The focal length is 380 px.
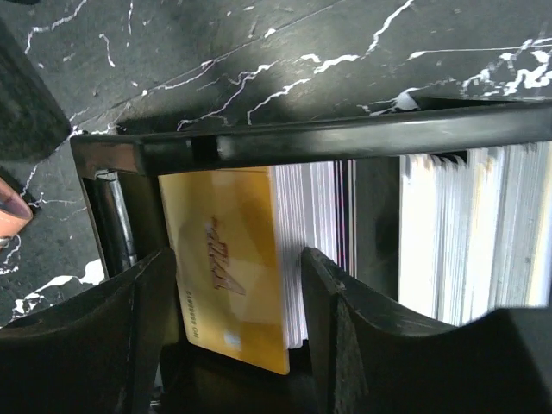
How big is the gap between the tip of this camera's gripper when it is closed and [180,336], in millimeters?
52

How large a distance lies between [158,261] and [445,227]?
0.096m

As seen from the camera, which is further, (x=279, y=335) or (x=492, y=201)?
(x=279, y=335)

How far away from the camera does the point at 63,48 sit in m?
0.152

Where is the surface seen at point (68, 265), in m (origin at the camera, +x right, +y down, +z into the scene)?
(-0.104, 0.029, 0.181)

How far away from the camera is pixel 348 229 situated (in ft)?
0.481

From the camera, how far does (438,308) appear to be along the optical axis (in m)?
0.137

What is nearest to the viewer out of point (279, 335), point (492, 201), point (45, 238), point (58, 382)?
point (58, 382)

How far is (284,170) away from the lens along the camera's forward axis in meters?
0.128

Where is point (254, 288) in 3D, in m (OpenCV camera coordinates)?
(-0.009, 0.032, 0.145)

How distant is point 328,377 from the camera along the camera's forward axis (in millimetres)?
94

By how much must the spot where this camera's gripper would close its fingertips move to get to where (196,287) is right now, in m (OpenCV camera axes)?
(-0.018, 0.015, 0.007)

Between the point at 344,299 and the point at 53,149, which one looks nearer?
the point at 53,149

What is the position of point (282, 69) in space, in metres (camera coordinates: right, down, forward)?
(0.003, -0.059, 0.161)

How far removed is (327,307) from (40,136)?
71 mm

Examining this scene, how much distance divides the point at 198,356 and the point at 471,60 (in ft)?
0.586

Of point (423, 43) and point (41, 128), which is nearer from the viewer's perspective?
point (41, 128)

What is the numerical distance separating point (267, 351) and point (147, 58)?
13.3 cm

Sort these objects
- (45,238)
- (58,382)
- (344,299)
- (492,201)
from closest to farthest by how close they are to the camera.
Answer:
(58,382) → (344,299) → (492,201) → (45,238)

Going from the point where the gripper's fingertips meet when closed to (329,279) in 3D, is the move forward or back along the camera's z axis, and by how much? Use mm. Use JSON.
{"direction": "back", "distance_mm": 44}

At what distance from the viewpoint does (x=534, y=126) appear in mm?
94

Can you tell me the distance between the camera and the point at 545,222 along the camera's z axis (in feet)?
0.422

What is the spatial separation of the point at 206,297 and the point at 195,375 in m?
0.038

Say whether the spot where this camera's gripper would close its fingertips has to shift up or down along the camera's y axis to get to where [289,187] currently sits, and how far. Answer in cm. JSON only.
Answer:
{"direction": "up", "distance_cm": 2.6}

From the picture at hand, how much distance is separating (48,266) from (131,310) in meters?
0.120

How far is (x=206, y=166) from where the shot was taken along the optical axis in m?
0.093

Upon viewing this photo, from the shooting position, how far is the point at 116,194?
127 millimetres
